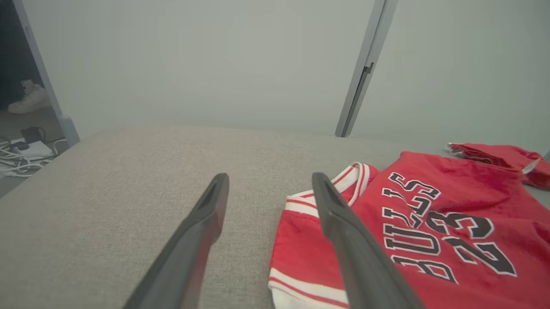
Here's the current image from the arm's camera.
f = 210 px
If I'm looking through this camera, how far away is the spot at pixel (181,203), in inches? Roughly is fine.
The spot at pixel (181,203) sits about 10 inches away.
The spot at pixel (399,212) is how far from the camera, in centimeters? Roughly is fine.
The camera is 24 centimeters from the spot at pixel (399,212).
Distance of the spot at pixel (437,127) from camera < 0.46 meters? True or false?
False
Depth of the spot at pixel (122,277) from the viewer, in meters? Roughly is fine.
Close to 0.18 meters.
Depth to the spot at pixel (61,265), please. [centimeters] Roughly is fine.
About 18 centimeters from the camera.
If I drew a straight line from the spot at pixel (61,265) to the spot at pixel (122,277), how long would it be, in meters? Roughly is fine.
They're about 0.06 meters apart.
